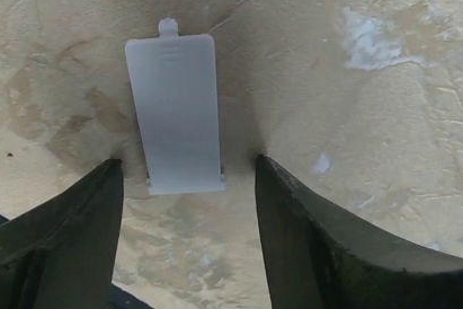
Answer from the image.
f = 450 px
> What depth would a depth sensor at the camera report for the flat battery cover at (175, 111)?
13.5 cm.
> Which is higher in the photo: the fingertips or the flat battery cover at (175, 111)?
The flat battery cover at (175, 111).
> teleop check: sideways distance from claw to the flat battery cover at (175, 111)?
0.3 cm to the left.
